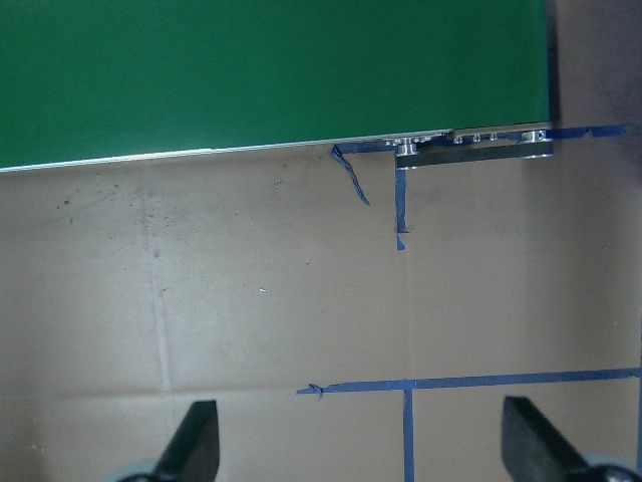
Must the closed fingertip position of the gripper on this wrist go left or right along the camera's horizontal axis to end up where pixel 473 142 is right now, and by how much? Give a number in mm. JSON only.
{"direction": "right", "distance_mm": 112}

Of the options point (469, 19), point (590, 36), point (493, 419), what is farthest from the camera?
point (493, 419)

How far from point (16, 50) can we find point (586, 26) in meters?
0.50

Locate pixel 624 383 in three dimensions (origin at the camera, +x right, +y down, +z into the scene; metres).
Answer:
(0.305, 0.144, 0.469)

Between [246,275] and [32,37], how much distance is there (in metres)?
0.27

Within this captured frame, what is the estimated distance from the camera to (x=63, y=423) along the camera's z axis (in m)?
0.49

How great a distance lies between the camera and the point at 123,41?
0.37 m

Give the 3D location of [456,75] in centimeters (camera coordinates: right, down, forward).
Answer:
(10.6, -13.1, 36.9)

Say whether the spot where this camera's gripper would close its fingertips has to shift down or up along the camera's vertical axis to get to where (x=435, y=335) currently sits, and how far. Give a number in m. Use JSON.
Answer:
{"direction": "down", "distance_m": 0.037}

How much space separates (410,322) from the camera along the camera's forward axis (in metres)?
0.47

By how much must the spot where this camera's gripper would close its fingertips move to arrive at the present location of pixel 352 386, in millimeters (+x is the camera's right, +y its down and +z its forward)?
(18, 90, 316)

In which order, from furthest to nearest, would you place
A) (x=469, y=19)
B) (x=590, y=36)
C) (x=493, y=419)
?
(x=493, y=419) → (x=590, y=36) → (x=469, y=19)

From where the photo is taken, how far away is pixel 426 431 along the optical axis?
48.0 centimetres

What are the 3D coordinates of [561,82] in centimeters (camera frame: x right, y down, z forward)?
(22.3, -14.8, 43.6)

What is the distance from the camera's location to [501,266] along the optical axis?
458 mm

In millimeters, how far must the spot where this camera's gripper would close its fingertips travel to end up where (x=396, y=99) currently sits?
276

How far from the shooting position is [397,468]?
1.593 feet

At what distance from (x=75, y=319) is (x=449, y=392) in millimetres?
388

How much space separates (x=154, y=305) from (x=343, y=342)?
19.4 cm

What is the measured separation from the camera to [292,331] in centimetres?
47.2

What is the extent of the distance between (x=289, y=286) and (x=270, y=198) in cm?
9.0

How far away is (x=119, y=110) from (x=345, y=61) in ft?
0.61

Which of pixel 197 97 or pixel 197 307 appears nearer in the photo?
pixel 197 97

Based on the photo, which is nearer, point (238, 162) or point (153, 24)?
point (153, 24)

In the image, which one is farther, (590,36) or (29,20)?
(590,36)

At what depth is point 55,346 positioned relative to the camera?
1.574ft

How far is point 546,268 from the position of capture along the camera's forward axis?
1.501 ft
